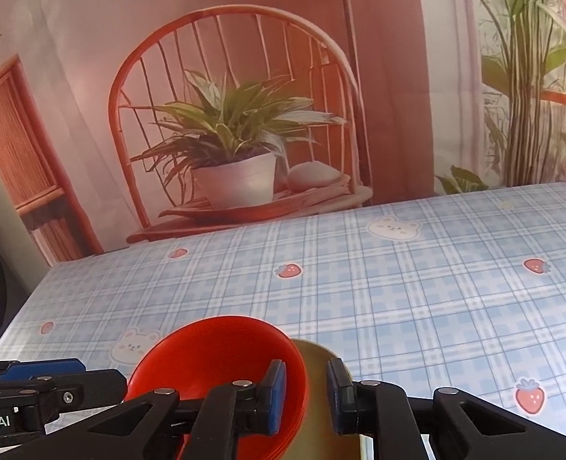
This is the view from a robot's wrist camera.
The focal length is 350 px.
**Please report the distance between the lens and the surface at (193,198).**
0.610 m

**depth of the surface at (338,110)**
0.521 m

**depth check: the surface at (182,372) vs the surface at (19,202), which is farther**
The surface at (19,202)

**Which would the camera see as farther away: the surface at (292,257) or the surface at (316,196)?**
The surface at (316,196)

